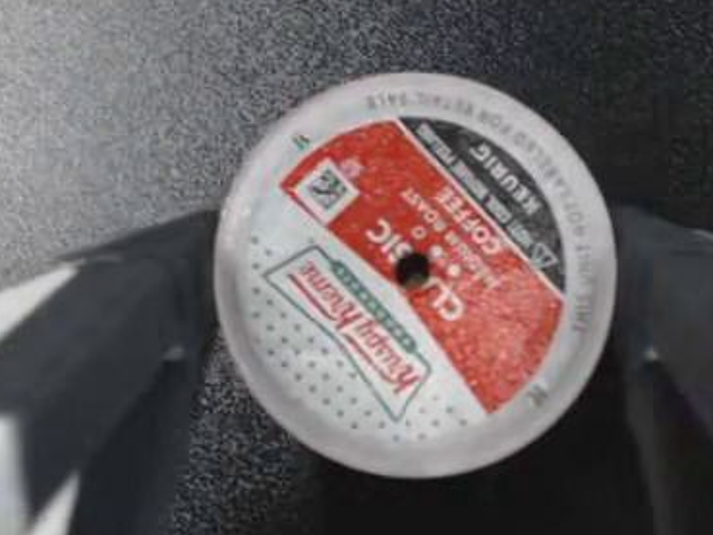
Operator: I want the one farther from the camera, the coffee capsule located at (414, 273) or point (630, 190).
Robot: point (630, 190)
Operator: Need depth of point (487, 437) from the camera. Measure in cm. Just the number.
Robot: 14
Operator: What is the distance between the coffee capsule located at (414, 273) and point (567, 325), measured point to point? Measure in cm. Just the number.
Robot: 2
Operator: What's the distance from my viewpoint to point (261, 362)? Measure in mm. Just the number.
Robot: 141
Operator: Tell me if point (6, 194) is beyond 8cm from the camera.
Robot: yes
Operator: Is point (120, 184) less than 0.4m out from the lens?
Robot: yes
